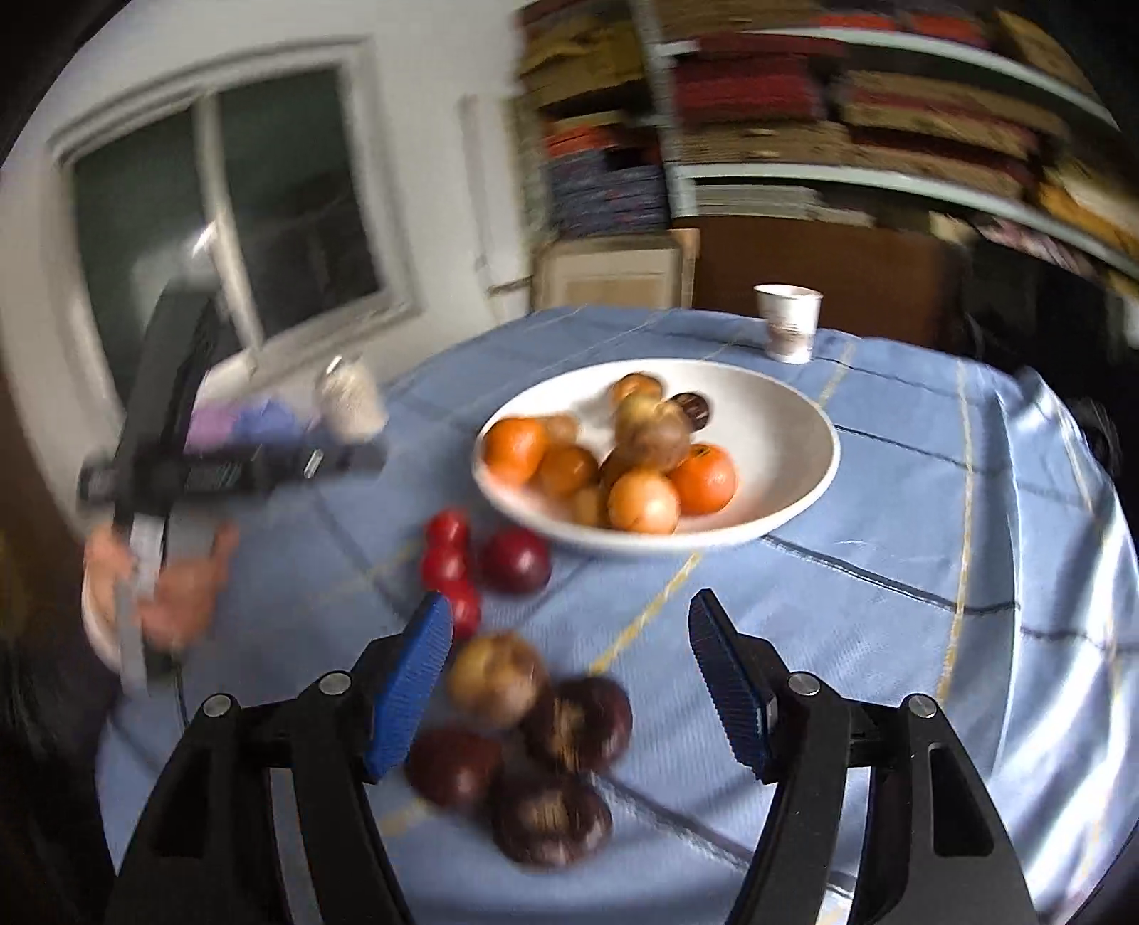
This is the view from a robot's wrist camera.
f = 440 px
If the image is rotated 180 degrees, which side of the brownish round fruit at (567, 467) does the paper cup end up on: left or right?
left
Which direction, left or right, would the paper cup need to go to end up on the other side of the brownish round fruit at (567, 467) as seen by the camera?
left
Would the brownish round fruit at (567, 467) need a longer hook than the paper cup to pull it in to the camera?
no
